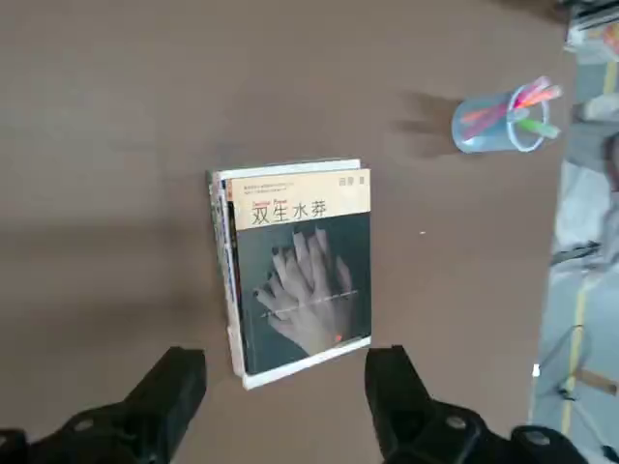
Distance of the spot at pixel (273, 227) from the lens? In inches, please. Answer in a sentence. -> The z-distance from the camera to the spot at pixel (273, 227) is 15.5 in.
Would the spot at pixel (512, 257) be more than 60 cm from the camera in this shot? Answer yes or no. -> Yes
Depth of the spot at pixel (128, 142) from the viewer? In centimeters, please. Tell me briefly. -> The depth of the spot at pixel (128, 142) is 35.6 cm.
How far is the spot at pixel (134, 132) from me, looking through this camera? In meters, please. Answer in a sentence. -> Measured from the camera, the spot at pixel (134, 132) is 0.358 m away.
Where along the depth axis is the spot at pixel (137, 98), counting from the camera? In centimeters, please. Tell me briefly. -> The depth of the spot at pixel (137, 98) is 35.5 cm.
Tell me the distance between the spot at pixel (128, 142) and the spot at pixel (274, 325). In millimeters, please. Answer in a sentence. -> The segment joining the spot at pixel (128, 142) and the spot at pixel (274, 325) has a length of 236 mm.
